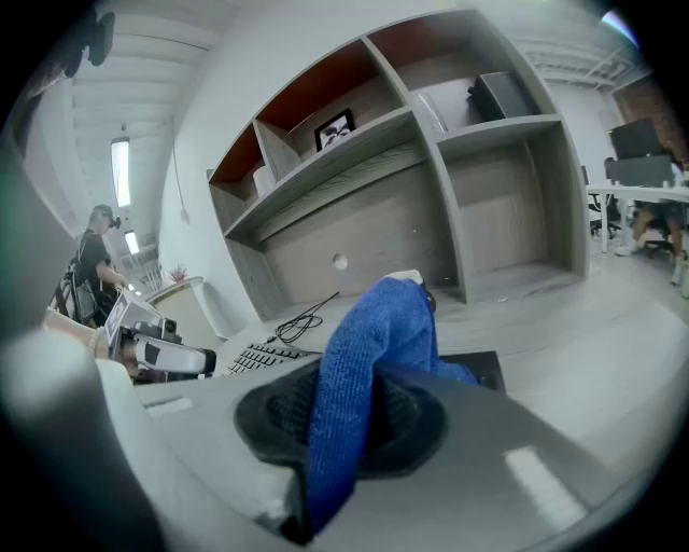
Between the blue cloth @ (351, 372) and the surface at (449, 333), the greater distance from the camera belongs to the surface at (449, 333).
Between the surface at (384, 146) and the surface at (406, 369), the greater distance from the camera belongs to the surface at (384, 146).
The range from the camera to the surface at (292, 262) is 56.4 cm.
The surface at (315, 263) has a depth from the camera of 52.3 cm.
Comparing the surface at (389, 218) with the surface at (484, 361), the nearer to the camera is the surface at (484, 361).
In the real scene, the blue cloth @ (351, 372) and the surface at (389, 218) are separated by 37.6 cm, point to point.
